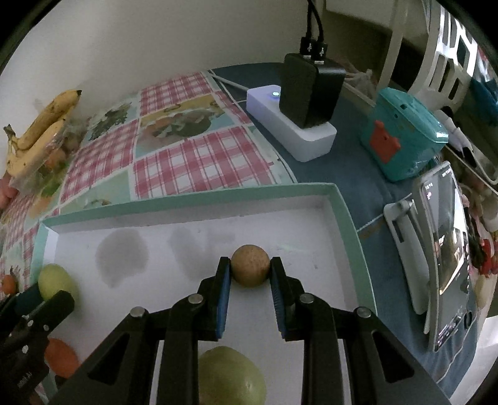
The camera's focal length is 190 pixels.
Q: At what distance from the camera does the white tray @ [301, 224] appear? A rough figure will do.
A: Roughly 14cm.
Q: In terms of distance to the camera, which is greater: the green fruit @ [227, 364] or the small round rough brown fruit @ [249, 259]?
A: The small round rough brown fruit.
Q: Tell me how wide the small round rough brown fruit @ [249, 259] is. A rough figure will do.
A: Roughly 2cm.
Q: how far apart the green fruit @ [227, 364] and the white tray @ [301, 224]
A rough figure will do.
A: Roughly 11cm.
